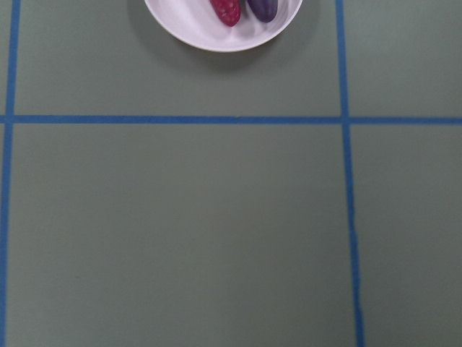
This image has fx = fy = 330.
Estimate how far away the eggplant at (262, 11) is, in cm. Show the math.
Physical size ≈ 2.9 cm
Edges: (253, 11), (276, 11)
Size in pixels = 276 − 253 = 23 px
Depth = focal length × physical size ÷ size in pixels = 330 × 2.9 ÷ 23 = 41.6 cm
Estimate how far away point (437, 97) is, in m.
0.400
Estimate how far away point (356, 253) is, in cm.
38.8
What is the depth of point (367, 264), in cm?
38.8
